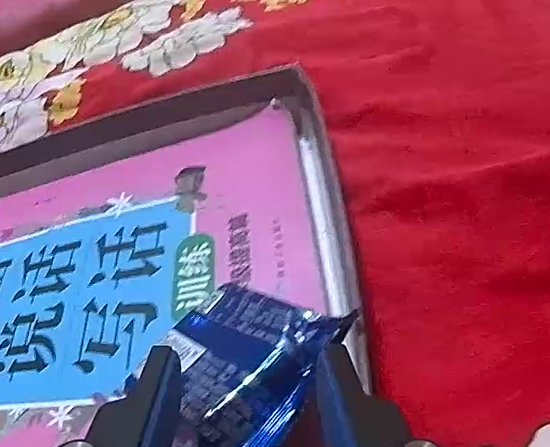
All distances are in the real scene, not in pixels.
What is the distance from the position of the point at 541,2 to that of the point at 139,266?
0.331 metres

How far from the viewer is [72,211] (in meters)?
0.274

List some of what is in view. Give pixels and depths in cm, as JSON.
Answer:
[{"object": "blue foil snack packet", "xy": [249, 384], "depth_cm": 12.8}]

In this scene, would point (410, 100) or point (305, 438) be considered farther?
point (410, 100)

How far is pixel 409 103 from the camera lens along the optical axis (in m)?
0.253

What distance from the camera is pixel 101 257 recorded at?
24.0cm

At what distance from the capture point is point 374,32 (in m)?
0.310

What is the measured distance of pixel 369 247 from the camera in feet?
0.663

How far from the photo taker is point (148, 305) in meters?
0.210

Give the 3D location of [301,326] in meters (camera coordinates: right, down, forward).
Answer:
(0.008, 0.030, 0.141)

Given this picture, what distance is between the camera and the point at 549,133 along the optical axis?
0.209m

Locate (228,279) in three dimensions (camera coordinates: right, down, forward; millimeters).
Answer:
(-20, 24, 209)

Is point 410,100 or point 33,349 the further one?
point 410,100

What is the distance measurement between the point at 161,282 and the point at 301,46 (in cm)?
19.3

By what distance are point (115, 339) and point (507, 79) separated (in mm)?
243

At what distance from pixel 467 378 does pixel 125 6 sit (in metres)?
0.514

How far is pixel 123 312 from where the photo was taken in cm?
21.0

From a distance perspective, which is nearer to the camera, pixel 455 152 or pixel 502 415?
pixel 502 415
